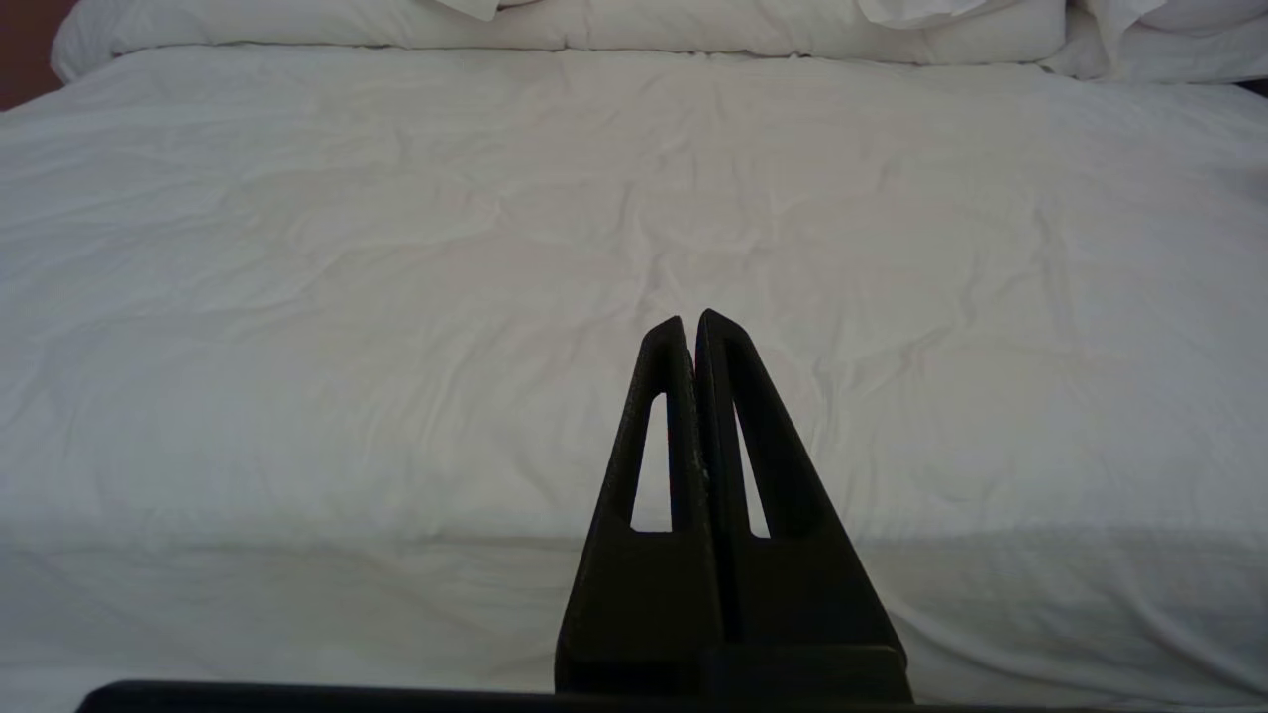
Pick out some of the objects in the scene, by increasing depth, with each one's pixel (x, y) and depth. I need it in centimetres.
1. white duvet: [316, 363], 49.6 cm
2. white pillow: [1239, 52], 112.1 cm

